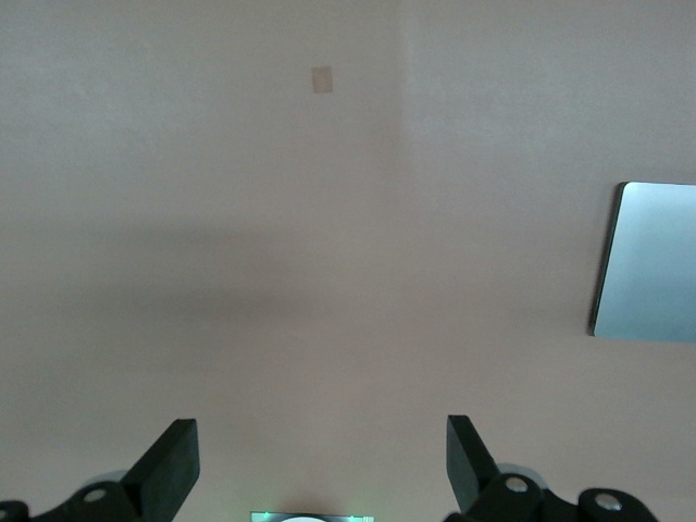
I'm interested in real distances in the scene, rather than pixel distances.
Between the point at <104, 41> and the point at <278, 369>, how far is it? Tell me briefly.
=> I get 0.462 metres.
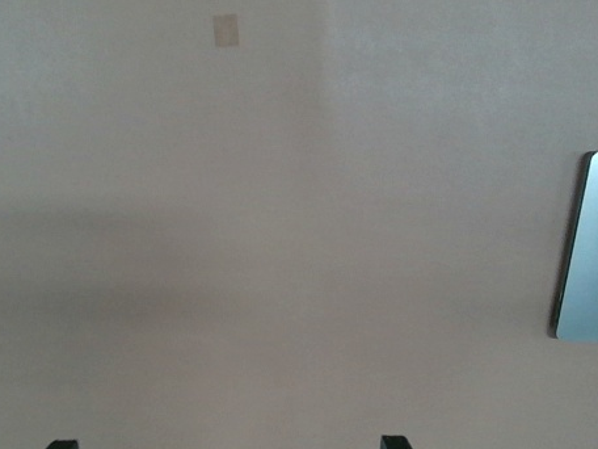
Between the point at <589, 80> and the point at <463, 189>, how far is it? Tell me briefly.
=> I get 0.161 metres.
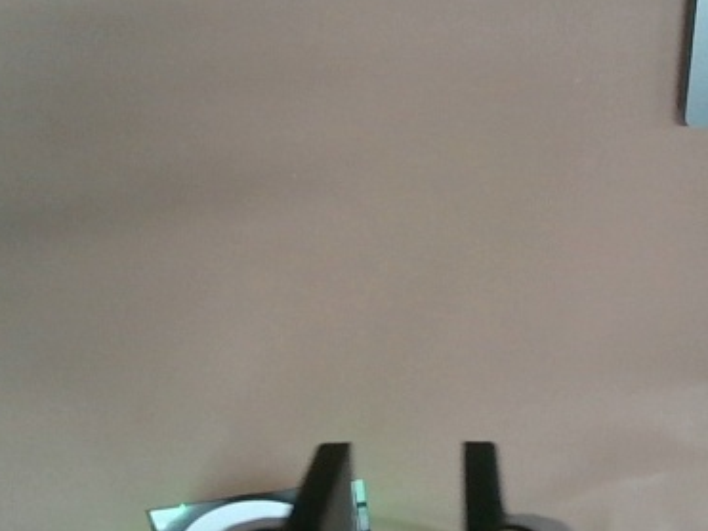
Between the point at <243, 375> and the point at <52, 155>, how far is it? Tell me briefly.
=> I get 0.228 metres.
